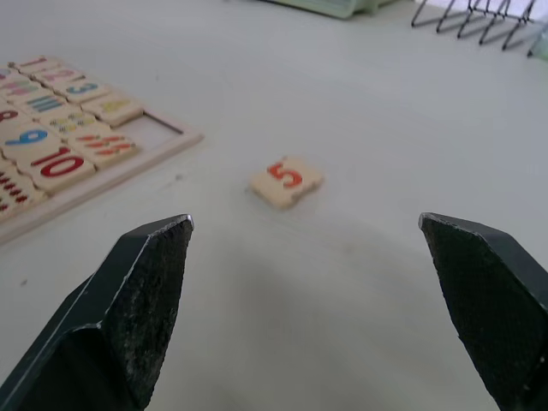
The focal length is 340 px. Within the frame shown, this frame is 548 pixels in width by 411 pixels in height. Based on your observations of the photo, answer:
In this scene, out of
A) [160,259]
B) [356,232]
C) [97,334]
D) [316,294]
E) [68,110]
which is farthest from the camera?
[68,110]

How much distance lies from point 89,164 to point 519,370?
0.195 m

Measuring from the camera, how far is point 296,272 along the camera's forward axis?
142mm

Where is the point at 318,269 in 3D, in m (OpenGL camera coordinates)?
(0.019, -0.028, -0.144)

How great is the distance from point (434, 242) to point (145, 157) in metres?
0.160

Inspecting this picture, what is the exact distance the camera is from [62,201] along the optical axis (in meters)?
0.161

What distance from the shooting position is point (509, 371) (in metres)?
0.064

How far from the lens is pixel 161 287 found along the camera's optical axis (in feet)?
0.252

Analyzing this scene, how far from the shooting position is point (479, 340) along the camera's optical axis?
2.90 inches

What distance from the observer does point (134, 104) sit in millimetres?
234

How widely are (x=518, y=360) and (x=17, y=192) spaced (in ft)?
0.653

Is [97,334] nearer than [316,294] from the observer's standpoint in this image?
Yes

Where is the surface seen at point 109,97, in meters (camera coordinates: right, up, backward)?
(-0.119, 0.077, -0.239)

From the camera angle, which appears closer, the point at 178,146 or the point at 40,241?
the point at 40,241

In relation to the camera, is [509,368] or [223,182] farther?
[223,182]

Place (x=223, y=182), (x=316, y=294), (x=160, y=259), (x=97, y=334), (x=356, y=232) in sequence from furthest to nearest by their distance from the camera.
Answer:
(x=223, y=182), (x=356, y=232), (x=316, y=294), (x=160, y=259), (x=97, y=334)

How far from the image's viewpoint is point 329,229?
16.2cm

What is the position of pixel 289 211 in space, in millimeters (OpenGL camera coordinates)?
(8, -3, -170)

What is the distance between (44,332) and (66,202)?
0.124m

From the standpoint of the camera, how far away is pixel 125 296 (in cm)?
6.1

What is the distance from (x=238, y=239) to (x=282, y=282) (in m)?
0.030

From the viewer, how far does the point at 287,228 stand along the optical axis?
161 mm

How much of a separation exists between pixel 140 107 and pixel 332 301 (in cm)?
18.6
